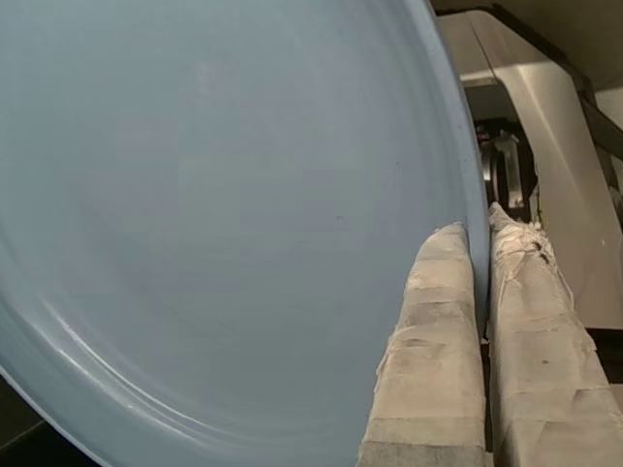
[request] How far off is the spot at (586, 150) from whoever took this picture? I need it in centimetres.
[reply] From the lens, the spot at (586, 150) is about 82.9 centimetres away.
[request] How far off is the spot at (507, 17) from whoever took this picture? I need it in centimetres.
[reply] From the lens, the spot at (507, 17) is about 84.2 centimetres away.
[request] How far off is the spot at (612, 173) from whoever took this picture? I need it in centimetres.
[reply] From the lens, the spot at (612, 173) is about 85.8 centimetres away.
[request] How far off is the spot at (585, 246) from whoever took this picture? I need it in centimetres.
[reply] From the lens, the spot at (585, 246) is about 84.2 centimetres away.
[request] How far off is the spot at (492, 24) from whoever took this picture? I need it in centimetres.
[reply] From the lens, the spot at (492, 24) is about 83.2 centimetres away.
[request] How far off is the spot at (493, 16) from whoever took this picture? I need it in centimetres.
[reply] From the lens, the spot at (493, 16) is about 83.4 centimetres away.
